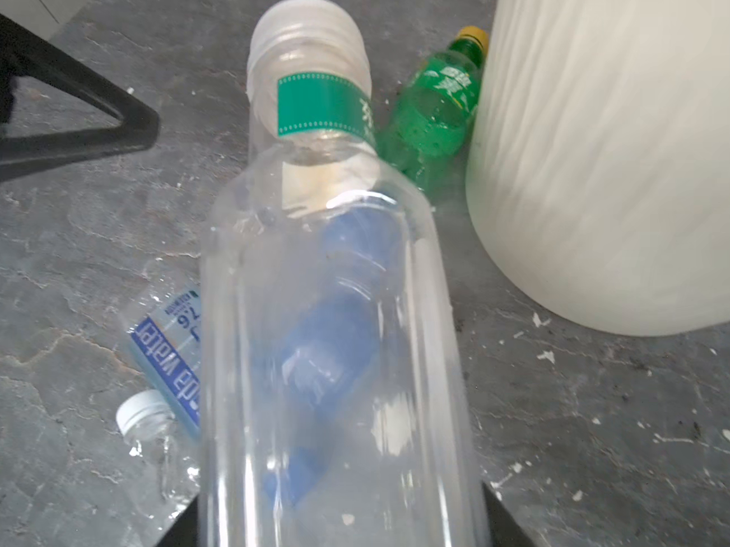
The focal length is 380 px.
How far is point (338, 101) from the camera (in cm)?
12.0
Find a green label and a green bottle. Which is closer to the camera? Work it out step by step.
Green label: at (320, 100), depth: about 12.0 cm
Green bottle: at (424, 135), depth: about 26.8 cm
Comparison: 12.0 < 26.8
Answer: green label
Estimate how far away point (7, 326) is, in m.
0.315
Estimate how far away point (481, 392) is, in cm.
25.8
